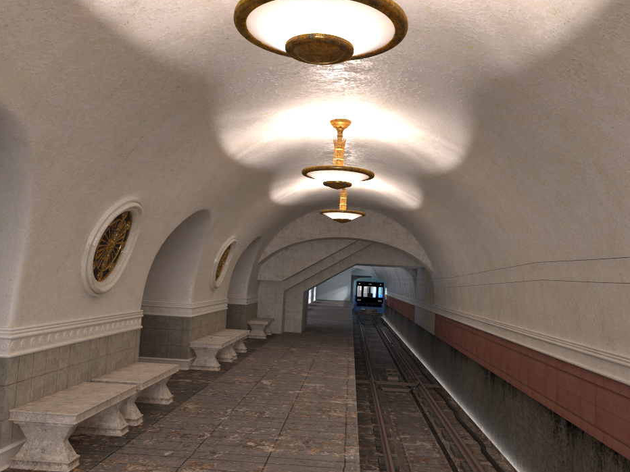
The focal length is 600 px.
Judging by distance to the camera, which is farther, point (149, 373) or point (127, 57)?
point (149, 373)

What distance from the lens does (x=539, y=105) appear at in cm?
517

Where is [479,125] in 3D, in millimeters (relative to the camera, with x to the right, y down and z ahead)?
(1805, -1216, 6538)

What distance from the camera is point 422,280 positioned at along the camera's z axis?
2184 cm

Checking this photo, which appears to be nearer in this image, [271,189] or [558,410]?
[558,410]

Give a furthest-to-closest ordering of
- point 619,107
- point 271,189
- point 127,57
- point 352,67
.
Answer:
1. point 271,189
2. point 352,67
3. point 127,57
4. point 619,107

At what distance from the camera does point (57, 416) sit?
5316mm

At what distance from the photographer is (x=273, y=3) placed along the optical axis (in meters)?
3.15

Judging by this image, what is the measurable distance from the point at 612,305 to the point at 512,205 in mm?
2244

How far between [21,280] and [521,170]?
523 centimetres

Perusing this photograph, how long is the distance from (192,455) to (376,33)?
449 cm

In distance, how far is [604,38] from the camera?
378 centimetres

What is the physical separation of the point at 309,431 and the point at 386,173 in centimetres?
584

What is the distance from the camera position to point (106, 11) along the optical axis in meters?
4.05

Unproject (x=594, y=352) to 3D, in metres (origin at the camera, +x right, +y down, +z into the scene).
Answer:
(2.95, 1.22, 6.30)

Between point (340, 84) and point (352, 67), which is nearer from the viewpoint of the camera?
point (352, 67)

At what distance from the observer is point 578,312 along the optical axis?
22.2ft

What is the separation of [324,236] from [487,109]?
39.2 ft

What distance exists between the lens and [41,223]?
5.41 meters

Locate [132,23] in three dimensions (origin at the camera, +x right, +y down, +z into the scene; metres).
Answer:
(-1.33, -1.54, 4.35)

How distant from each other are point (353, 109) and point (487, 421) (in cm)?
694

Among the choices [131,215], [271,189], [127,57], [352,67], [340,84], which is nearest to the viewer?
[127,57]

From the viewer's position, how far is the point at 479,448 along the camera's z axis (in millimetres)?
10580
